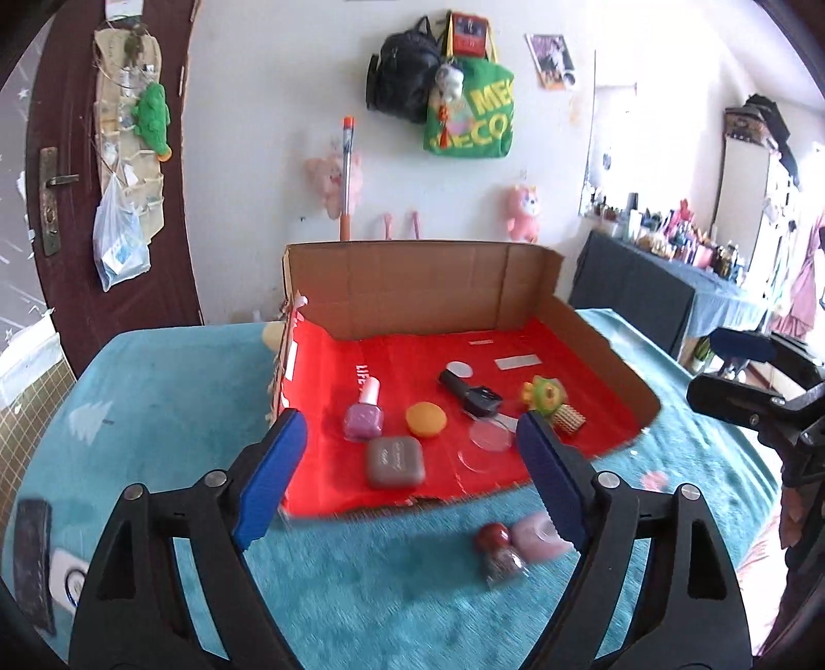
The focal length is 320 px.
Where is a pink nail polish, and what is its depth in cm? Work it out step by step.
Location: (365, 417)
Opposite edges: (348, 407), (382, 410)
Apparent size = sqrt((382 - 348)**2 + (410 - 407)**2) = 34 px
Physical size ~ 3.2 cm
Depth = focal length * physical size / apparent size = 320 * 3.2 / 34 = 30.1 cm
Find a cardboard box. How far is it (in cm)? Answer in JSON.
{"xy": [362, 289], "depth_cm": 38.9}
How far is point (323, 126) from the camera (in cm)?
97.1
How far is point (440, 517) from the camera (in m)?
0.22
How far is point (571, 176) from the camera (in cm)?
118.4
